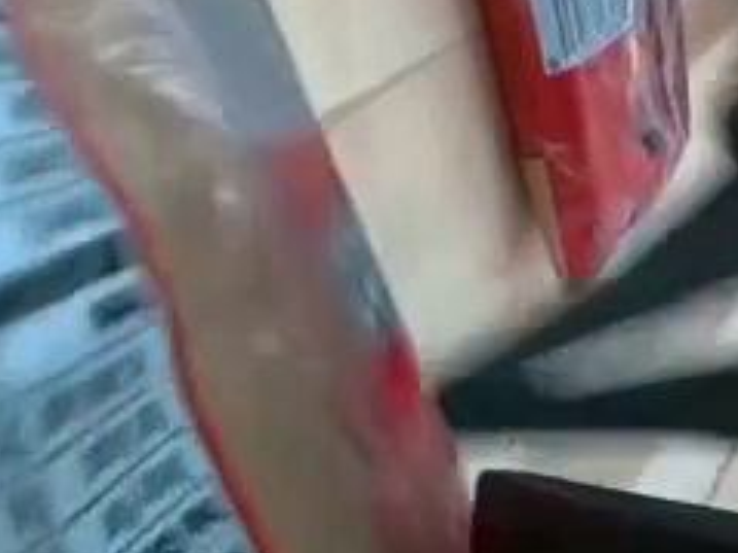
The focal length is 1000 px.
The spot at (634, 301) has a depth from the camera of fifteen centimetres.
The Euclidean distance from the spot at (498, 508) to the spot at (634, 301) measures six centimetres.
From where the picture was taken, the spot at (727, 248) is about fifteen centimetres away.
